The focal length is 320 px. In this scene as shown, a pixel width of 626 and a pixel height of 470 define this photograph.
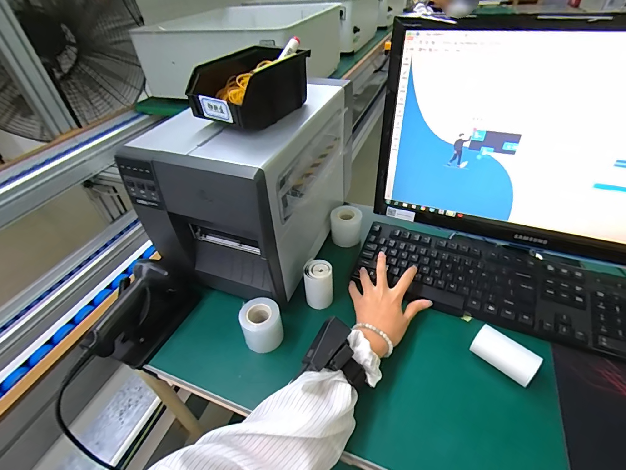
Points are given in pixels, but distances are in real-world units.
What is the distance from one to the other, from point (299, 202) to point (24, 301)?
3.196 feet

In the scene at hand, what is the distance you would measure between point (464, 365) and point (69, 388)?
1.844 feet

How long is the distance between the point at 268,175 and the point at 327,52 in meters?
1.157

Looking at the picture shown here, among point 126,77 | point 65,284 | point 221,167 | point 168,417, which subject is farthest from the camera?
point 126,77

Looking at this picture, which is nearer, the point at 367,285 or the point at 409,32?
the point at 409,32

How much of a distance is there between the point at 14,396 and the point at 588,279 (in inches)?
32.75

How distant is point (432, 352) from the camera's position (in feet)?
1.576

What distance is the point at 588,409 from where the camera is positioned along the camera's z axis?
0.405 meters

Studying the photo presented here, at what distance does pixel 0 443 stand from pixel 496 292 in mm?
700

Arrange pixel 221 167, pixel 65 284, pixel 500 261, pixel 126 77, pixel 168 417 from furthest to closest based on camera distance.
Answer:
pixel 126 77 → pixel 65 284 → pixel 168 417 → pixel 500 261 → pixel 221 167

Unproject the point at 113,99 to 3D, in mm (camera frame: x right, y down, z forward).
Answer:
(-993, -676, 1596)

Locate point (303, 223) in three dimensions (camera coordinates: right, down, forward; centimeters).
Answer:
(-1.6, -1.9, 55.3)

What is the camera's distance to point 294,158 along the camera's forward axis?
0.458 metres

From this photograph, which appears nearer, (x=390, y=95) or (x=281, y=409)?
(x=281, y=409)

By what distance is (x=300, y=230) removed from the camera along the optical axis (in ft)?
1.764

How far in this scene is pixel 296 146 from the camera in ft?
1.506

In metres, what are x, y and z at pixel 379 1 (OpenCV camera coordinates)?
(0.398, -1.396, 1.912)

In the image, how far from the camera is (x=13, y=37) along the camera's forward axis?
3.387 feet

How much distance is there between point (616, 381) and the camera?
1.400ft

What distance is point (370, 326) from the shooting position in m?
0.458

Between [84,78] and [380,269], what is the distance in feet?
5.280

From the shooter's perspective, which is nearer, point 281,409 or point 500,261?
point 281,409

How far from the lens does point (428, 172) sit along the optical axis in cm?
53.0
